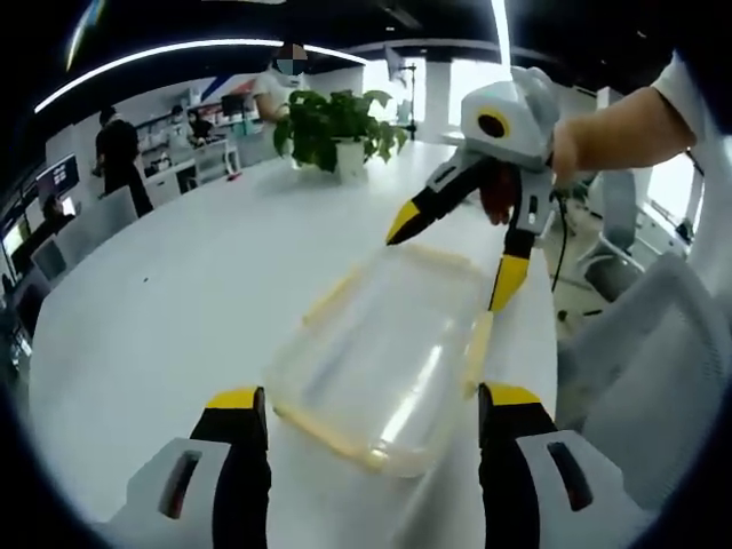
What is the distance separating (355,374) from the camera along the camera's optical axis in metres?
0.196

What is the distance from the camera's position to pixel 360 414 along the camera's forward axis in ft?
0.546

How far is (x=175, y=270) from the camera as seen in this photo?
317mm

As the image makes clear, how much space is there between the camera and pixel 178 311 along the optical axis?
245 millimetres

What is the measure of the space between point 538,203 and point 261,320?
29.1cm

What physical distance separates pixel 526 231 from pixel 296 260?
0.949 ft

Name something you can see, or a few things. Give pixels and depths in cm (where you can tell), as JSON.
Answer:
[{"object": "clear plastic food container", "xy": [384, 366]}, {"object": "potted plant", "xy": [331, 130], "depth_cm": 54.2}, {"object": "white table", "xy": [193, 287], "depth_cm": 28.4}, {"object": "grey chair", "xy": [639, 366]}]

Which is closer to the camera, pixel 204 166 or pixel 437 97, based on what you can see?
pixel 204 166

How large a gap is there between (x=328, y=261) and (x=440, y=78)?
5.463 m

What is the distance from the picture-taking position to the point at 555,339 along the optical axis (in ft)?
0.708

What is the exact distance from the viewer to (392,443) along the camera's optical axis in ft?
0.481

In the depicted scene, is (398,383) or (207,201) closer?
(398,383)

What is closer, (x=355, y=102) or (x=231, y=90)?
(x=355, y=102)

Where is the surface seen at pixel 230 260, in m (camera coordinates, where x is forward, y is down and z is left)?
(0.339, -0.023, 0.227)

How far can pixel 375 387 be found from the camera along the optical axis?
0.186 metres

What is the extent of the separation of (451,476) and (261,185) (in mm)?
814

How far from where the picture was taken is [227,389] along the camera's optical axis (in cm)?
17.4

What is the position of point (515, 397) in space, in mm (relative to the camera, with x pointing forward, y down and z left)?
(79, 51, -59)
